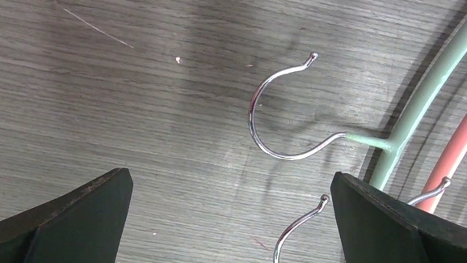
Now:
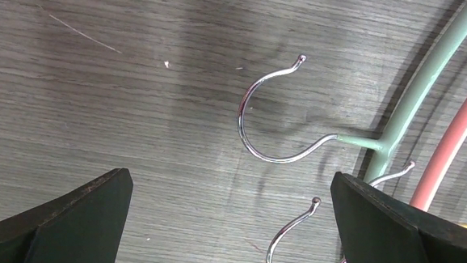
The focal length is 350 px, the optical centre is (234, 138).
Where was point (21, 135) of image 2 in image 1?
[32, 127]
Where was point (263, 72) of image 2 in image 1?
[273, 69]
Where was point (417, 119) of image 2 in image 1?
[425, 120]
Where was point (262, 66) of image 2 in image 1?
[272, 64]
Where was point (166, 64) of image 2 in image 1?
[178, 59]
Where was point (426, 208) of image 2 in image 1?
[432, 209]
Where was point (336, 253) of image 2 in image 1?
[340, 252]
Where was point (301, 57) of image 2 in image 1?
[313, 55]
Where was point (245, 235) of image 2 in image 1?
[250, 231]
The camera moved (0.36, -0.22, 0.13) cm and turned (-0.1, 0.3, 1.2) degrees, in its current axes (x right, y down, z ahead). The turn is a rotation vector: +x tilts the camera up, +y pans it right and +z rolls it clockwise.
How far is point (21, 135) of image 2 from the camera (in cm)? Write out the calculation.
Match in image 1: (32, 127)
Lens distortion: small
Without the rotation = (32, 127) rotated by (0.1, -0.3, -1.2) degrees = (29, 131)
Disparity in x = 29 − 21 = 8 px, too small to triangulate
Estimated depth ≈ 18.7 cm
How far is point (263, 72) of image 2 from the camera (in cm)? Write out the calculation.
Match in image 1: (273, 69)
Lens distortion: small
Without the rotation = (273, 69) rotated by (0.1, -0.3, -1.2) degrees = (270, 68)
Disparity in x = 270 − 263 = 7 px, too small to triangulate
Estimated depth ≈ 18.0 cm
